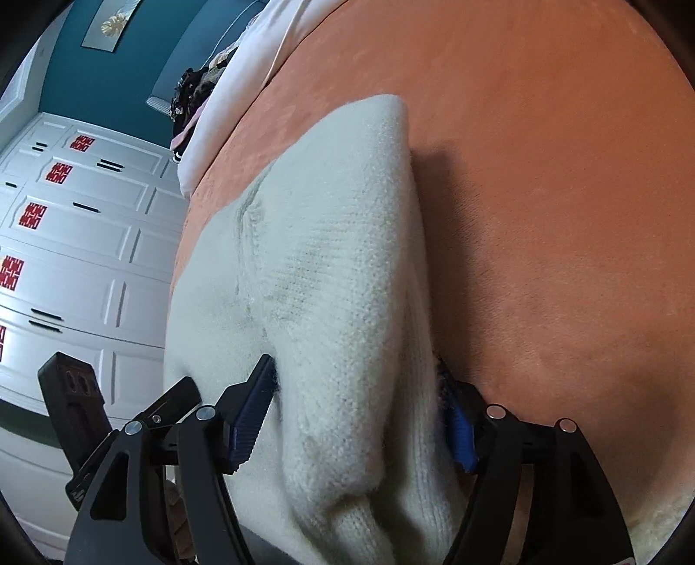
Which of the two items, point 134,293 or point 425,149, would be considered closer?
point 425,149

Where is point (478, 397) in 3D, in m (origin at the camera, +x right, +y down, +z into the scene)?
(0.045, 0.036, 0.082)

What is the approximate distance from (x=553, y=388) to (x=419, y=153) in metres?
0.139

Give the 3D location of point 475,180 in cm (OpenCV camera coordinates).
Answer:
(6.0, -5.4, 11.2)

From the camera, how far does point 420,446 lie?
0.078 meters

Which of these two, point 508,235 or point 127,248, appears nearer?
point 508,235

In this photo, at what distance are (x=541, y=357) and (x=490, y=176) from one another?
0.273ft

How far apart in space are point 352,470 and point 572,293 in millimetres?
97

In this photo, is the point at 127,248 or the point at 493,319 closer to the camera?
the point at 493,319

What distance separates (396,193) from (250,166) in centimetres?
43.4

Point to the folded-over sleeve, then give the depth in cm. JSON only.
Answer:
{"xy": [347, 270], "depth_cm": 9.4}

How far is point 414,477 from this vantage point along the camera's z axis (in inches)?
2.90

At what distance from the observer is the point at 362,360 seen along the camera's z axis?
81 mm

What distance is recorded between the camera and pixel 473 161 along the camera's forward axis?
114 millimetres

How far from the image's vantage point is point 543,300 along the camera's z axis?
3.25 inches

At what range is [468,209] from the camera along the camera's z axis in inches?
4.45

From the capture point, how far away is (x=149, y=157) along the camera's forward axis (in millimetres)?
1416

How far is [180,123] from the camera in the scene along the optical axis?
93.0cm
